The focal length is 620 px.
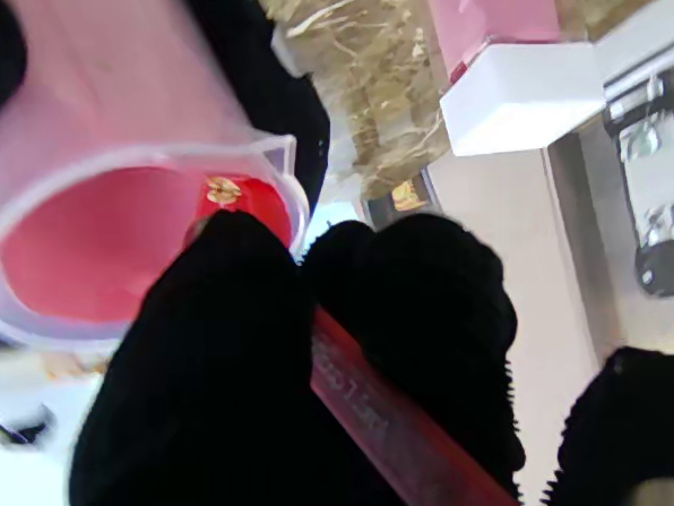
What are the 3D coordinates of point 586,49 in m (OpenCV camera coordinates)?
(0.120, -0.097, 0.290)

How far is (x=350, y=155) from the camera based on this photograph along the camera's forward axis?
748 millimetres

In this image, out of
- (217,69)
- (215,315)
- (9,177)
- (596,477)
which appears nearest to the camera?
(596,477)

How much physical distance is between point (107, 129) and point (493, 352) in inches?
2.95

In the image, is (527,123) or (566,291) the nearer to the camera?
(527,123)

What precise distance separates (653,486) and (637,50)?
0.649m

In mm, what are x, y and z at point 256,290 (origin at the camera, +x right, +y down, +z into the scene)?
(-10, 5, 83)

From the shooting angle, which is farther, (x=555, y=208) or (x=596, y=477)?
(x=555, y=208)

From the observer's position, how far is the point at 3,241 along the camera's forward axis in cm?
12.9

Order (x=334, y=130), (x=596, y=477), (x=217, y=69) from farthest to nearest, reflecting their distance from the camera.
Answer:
1. (x=334, y=130)
2. (x=217, y=69)
3. (x=596, y=477)

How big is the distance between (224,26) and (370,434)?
0.113 metres

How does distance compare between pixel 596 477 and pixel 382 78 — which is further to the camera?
pixel 382 78

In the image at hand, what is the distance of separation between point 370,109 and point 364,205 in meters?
0.410

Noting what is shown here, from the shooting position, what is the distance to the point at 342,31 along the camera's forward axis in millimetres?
451

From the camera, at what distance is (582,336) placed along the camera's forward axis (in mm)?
705

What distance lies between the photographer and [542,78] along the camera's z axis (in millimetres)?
278

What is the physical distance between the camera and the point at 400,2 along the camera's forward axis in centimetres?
43.2

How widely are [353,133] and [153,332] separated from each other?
1.983 feet

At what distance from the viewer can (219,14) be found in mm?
157

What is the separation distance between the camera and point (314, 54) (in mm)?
478

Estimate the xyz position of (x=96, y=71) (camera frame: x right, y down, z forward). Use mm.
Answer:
(-41, -31, 119)

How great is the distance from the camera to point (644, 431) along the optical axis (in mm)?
58

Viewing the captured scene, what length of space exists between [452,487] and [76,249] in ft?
0.371
